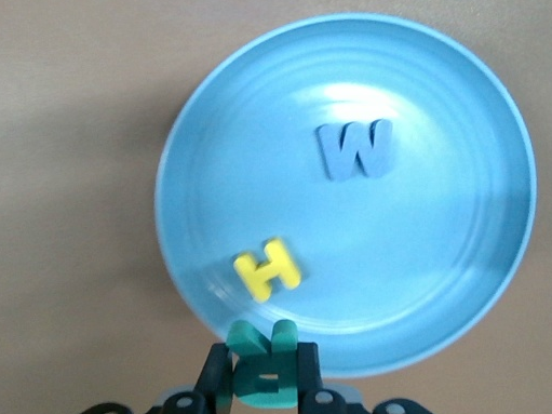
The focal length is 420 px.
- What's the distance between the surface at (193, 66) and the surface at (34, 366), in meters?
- ~0.220 m
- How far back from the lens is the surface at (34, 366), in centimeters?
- ~27.7 cm
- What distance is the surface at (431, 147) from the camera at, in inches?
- ~8.8 in
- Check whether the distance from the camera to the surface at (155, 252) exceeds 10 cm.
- yes
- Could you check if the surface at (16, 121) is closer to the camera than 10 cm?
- no
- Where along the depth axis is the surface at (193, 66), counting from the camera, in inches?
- ~8.7 in
